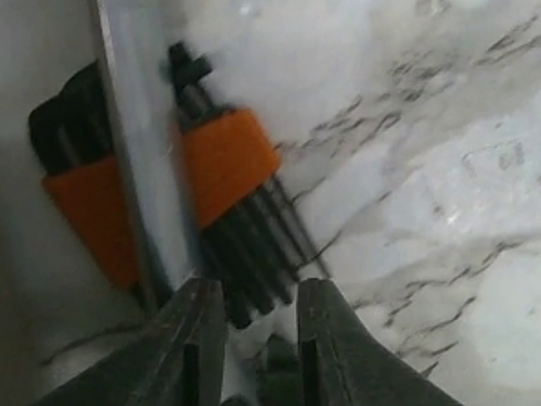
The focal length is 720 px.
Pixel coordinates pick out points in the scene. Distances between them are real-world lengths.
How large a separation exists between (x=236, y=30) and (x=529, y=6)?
0.063m

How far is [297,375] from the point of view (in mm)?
178

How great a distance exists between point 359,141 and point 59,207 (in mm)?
68

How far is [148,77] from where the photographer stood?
0.469 feet

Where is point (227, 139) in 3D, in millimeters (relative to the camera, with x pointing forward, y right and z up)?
(158, -9, 14)

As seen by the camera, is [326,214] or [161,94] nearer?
[161,94]

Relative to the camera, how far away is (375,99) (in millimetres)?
160

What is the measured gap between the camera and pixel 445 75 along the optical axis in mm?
158

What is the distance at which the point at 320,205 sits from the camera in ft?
0.555

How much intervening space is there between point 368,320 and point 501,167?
0.162 feet

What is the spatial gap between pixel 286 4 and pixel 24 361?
107mm

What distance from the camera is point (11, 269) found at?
0.178 metres

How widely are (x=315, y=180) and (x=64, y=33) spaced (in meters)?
0.065

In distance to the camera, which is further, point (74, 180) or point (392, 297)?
point (392, 297)

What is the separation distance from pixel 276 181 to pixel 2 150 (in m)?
0.064

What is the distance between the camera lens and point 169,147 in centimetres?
14.9

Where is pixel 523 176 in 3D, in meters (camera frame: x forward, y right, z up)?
(0.164, 0.058, 0.006)

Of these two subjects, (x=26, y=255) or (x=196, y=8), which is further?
(x=26, y=255)

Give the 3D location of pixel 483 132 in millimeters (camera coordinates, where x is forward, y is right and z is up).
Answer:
(161, 48, 16)

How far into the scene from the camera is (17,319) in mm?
179

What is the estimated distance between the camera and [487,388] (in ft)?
0.598
